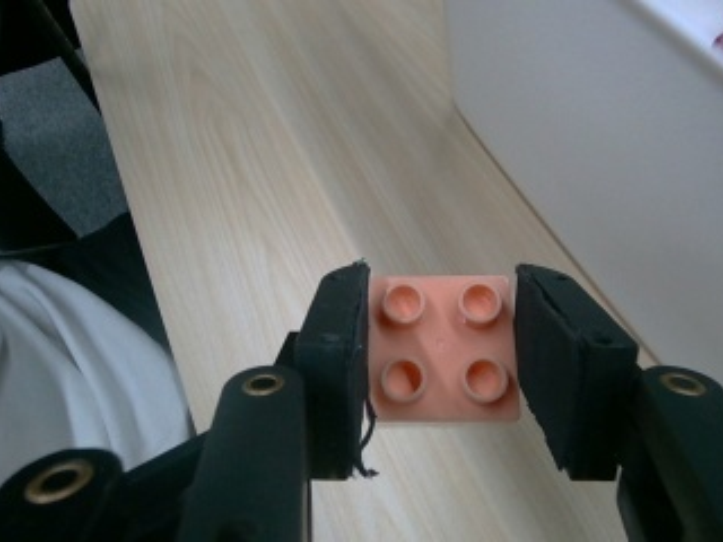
- distance camera the spot at pixel (127,430)
Give it in centimetres. Leave out the unit.
= 27.4
- If I'm looking through this camera, how far away is the salmon-pink brick located at (443,346)? Give it in centimetres. Leave out the unit.
= 9.9
- How far is the bin wall located at (642,224) from where the picture was taken? Give it in centimetres. Leave out the unit.
= 16.0
- The spot at pixel (387,477): how much farther than the spot at pixel (622,55)? Give it in centimetres. Leave out the unit.
= 9.2
- Would the spot at pixel (317,220) be more than 40 centimetres from the camera in this shot?
= No
- Identify the one closer to the camera: the spot at pixel (276,348) or the spot at pixel (471,324).
= spot at pixel (471,324)
- What's the camera's distance to the spot at pixel (184,175)? Give it in centimetres. Leave out the unit.
= 30.9
- Distance between the salmon-pink brick located at (443,346) and the spot at pixel (317,220) please
Give it in centimetres. Leave out the unit.
= 18.9
